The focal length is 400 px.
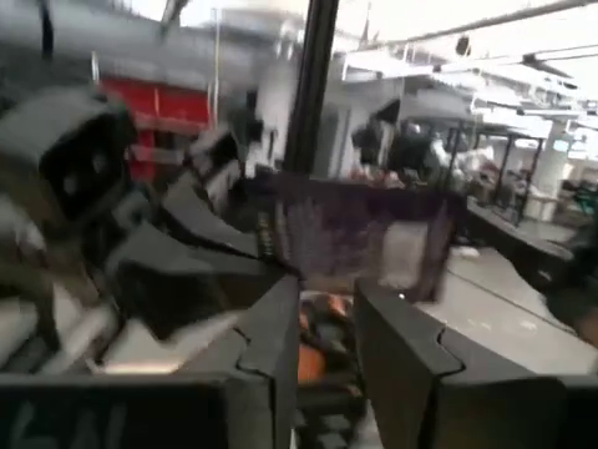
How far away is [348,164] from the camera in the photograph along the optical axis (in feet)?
17.587

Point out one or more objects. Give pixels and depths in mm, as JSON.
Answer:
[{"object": "packet", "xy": [369, 237], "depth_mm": 144}]

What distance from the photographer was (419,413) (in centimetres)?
6.6

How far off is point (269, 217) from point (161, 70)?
4.681 metres

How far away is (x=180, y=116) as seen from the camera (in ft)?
14.063

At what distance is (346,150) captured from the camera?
5371 mm

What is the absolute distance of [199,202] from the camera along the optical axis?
201mm

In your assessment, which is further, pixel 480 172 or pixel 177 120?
pixel 480 172

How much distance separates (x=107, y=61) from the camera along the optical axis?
160.34 inches

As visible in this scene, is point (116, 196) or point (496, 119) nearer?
point (116, 196)

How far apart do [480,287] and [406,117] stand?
226.5 cm

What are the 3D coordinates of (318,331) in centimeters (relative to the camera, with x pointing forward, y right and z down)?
(186.4, 8.8, 49.3)

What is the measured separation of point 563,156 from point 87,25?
17.929 feet

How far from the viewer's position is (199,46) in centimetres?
439.7

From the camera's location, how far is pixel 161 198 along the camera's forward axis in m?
0.197

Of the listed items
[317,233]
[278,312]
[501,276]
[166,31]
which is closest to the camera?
[278,312]

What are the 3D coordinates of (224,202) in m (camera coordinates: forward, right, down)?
(0.263, -0.048, -0.014)

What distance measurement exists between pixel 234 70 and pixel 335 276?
476.5 centimetres
